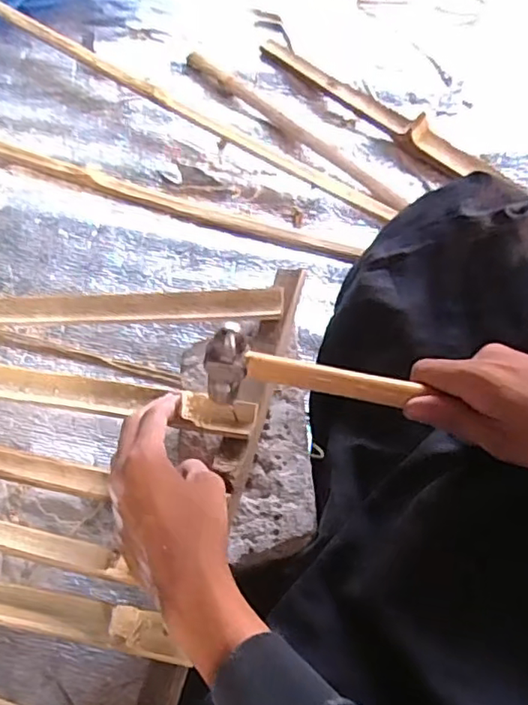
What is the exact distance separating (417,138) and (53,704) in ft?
2.421

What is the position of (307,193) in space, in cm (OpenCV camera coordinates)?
(5.4, -18.6, 77.1)

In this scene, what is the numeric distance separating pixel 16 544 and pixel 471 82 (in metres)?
0.793

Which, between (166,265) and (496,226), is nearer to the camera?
(496,226)

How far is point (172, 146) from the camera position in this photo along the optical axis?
32.63 inches

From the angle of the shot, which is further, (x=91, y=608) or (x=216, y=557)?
(x=91, y=608)

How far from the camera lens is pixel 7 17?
92.4 cm

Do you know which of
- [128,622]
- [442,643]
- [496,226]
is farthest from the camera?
[496,226]

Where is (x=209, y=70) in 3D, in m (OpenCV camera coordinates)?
(-0.074, -0.375, 0.892)

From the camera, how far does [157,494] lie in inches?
15.67

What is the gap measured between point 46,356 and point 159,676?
0.386m

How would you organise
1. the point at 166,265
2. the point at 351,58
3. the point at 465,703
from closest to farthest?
the point at 465,703, the point at 166,265, the point at 351,58

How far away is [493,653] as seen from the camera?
1.120 ft

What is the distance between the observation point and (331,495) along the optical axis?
0.465 m

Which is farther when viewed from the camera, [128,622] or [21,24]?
[21,24]

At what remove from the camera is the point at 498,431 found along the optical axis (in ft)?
1.204

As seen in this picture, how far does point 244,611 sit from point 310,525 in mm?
114

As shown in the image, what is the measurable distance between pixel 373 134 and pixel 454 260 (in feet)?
1.221

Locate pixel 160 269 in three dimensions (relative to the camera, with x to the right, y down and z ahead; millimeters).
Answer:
(-122, -89, 721)

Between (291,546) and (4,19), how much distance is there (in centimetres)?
86.8

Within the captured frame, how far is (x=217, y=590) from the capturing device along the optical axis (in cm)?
35.9

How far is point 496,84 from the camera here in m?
0.842

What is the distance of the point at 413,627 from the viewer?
37.2 cm
